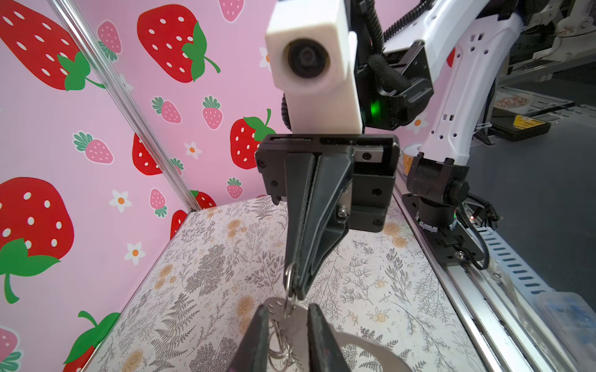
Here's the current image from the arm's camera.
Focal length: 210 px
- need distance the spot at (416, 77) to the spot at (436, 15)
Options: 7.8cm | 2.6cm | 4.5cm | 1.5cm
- 7.8cm
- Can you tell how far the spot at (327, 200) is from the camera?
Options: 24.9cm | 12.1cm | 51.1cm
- 12.1cm
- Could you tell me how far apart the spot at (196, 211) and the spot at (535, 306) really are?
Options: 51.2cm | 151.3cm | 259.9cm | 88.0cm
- 88.0cm
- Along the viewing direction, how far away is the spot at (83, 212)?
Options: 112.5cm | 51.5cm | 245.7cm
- 51.5cm
